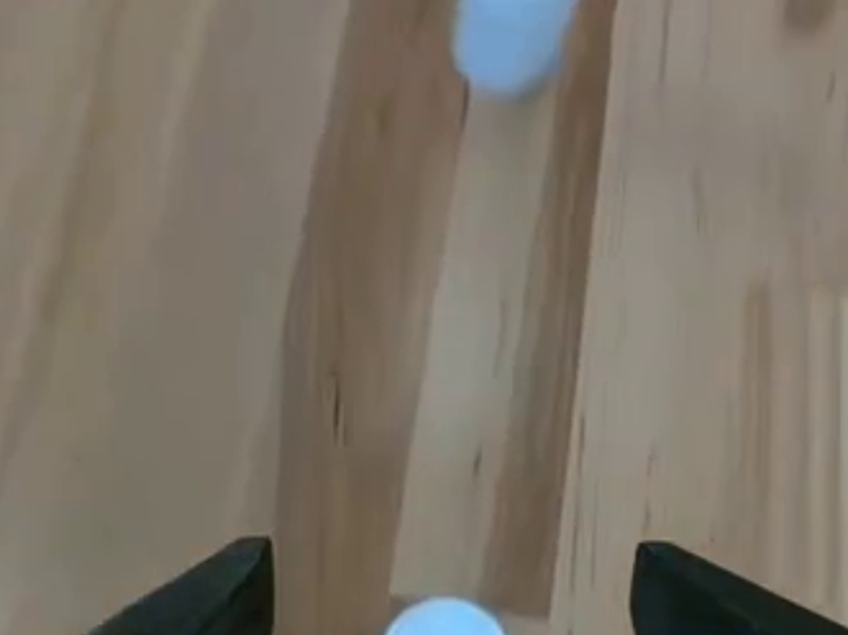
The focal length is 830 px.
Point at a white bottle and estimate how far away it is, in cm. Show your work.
Position in the image: (505, 44)
Edge pixels: (454, 33), (564, 33)
Apparent span = 564 − 454 = 110 px
Actual span ≈ 3.3 cm
Distance = focal length × actual span ÷ apparent span = 830 × 3.3 ÷ 110 = 24.9 cm
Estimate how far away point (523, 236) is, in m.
0.251
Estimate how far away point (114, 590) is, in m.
0.220
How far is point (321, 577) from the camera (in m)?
0.224
